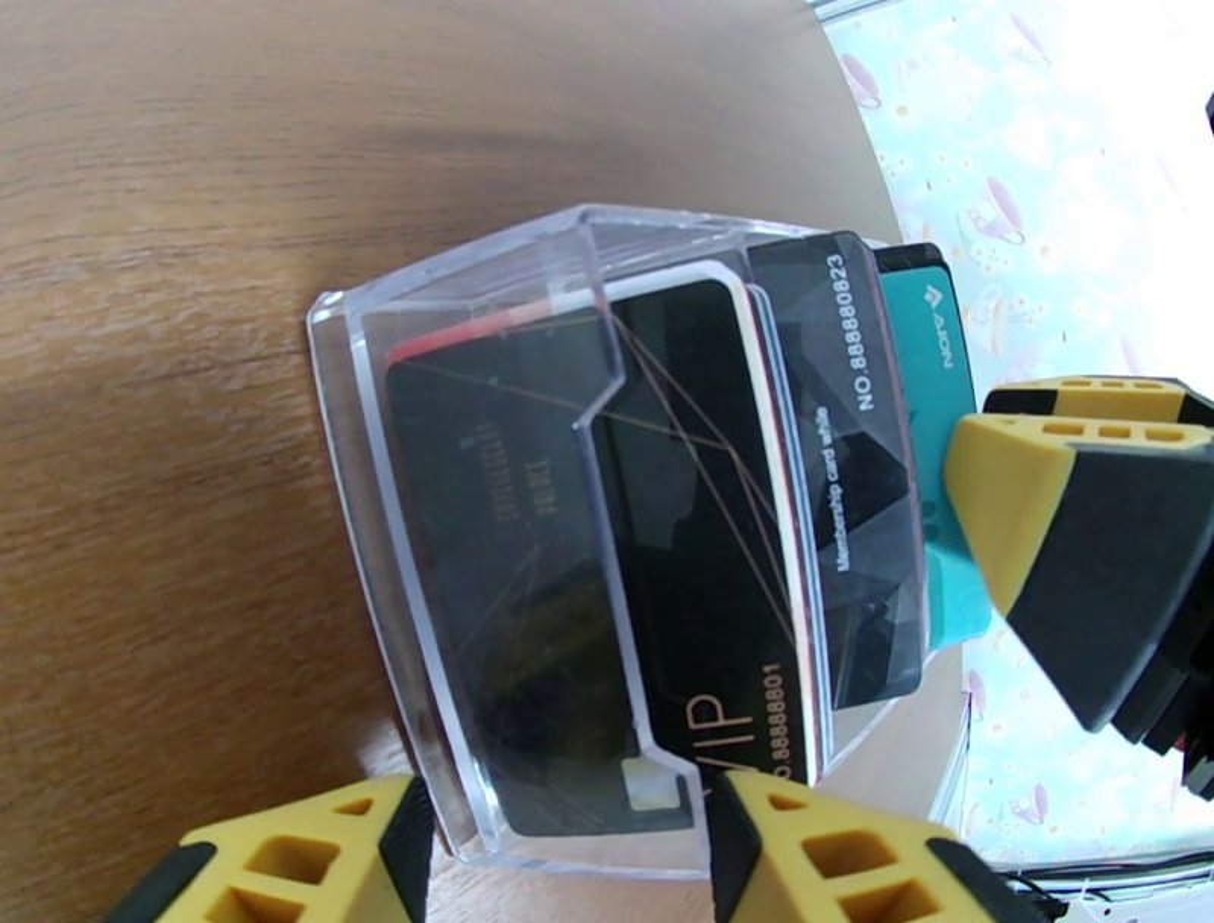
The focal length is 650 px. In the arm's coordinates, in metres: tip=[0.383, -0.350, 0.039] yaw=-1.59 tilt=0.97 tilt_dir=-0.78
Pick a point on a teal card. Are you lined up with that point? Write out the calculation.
Teal card: pixel (934, 327)
Spot straight below the gripper: (591, 791)
Offset right in the image ≈ 0.051 m
Offset up in the image ≈ 0.080 m
Image right, in the arm's axes = (cos(yaw), sin(yaw)) = (cos(-1.59), sin(-1.59)) = (-0.019, -1.000)
Image up, in the arm's axes = (-sin(yaw), cos(yaw)) = (1.000, -0.019)
Move = offset right · image right + offset up · image up = 0.051 · (-0.019, -1.000) + 0.080 · (1.000, -0.019) = (0.079, -0.053) m
Target = tip + move = (0.383, -0.350) + (0.079, -0.053) = (0.462, -0.403) m
Length of the move = √(0.079² + (-0.053)²) = 0.095 m
Lined up (within 0.02 m)? 0.095 ≥ 0.02, so no
